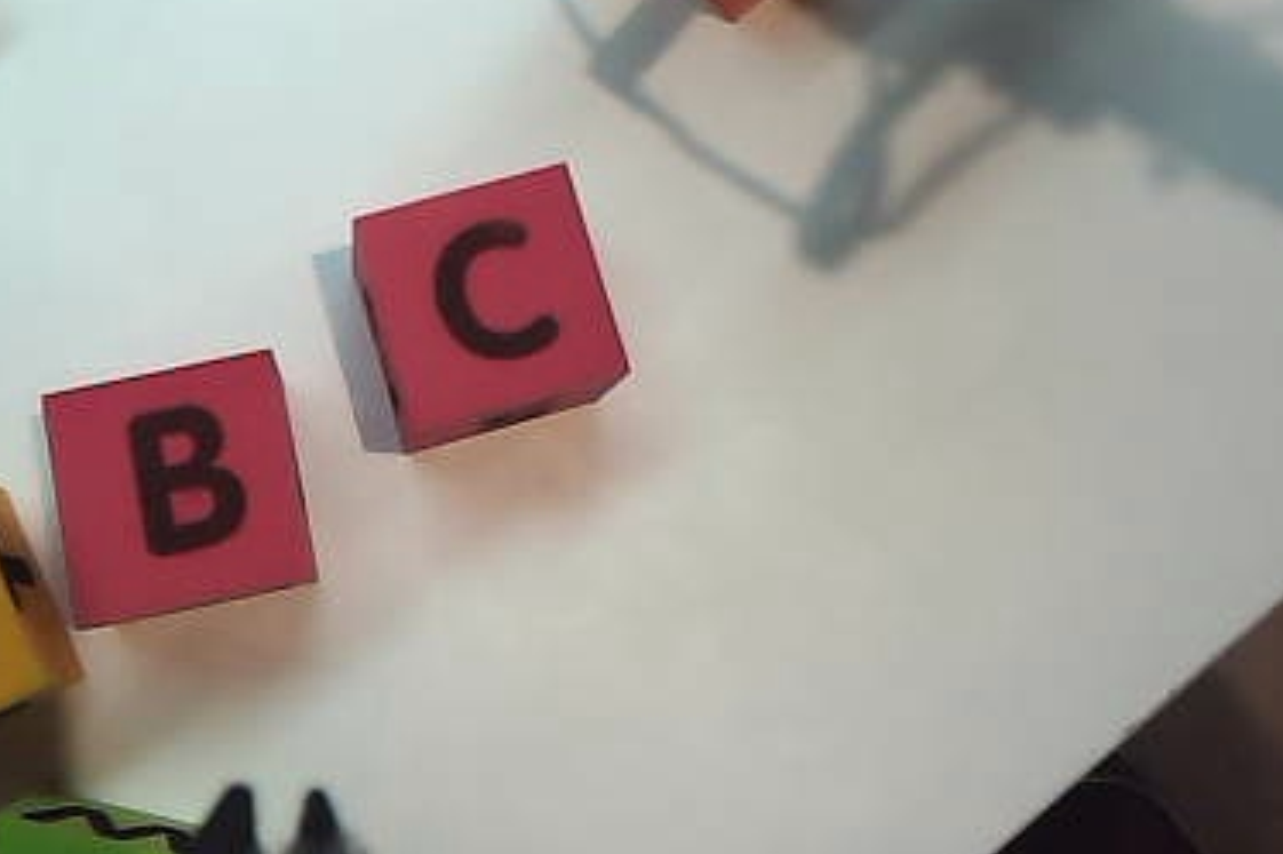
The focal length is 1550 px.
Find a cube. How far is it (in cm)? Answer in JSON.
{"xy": [481, 289], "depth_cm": 34.5}
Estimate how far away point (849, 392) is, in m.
0.39
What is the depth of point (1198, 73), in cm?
41.7
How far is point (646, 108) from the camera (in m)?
0.41
